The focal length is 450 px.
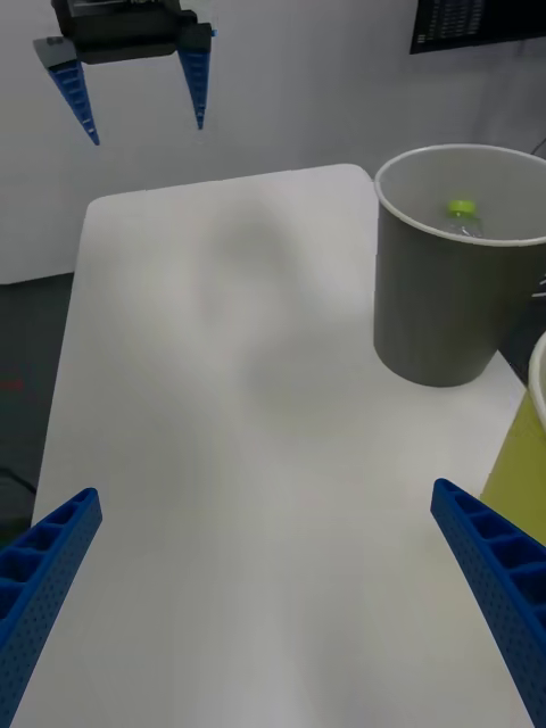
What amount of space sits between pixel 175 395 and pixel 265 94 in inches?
57.95

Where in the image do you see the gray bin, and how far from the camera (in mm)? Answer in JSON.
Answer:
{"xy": [437, 295], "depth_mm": 455}

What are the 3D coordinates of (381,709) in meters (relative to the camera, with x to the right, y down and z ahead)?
(0.092, 0.276, 0.357)

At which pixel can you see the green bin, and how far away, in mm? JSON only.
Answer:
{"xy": [526, 455], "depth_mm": 301}

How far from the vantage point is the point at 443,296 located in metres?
0.453

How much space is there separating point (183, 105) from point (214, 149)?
194 millimetres

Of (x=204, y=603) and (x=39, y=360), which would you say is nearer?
(x=204, y=603)

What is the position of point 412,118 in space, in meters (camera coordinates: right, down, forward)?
(0.591, -1.022, 1.817)

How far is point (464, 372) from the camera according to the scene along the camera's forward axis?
551 mm

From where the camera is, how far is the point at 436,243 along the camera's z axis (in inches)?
16.18

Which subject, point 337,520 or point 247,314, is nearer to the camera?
point 337,520

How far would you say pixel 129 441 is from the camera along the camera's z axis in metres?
0.534

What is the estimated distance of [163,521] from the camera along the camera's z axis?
467mm

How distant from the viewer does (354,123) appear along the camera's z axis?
178.0 centimetres

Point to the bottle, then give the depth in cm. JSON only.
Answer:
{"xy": [460, 211], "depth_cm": 54.1}

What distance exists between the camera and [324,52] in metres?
1.561

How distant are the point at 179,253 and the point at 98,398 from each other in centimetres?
33.8

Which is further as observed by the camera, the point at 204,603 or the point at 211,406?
the point at 211,406

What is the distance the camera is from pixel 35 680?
1.220 ft

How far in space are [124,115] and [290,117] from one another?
24.21 inches
